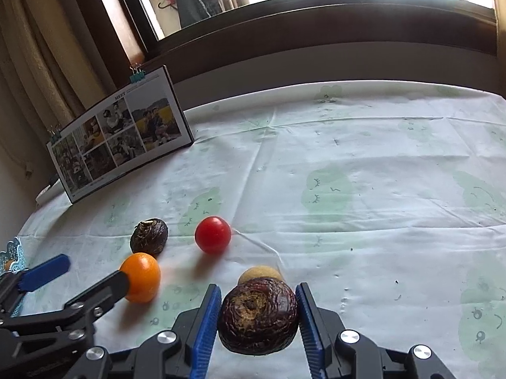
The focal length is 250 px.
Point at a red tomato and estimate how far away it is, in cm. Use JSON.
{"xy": [212, 235], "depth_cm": 18.6}
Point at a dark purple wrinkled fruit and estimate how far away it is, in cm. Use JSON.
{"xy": [259, 313], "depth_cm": 9.8}
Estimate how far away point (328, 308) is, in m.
0.140
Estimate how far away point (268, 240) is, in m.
0.191
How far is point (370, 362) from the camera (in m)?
0.062
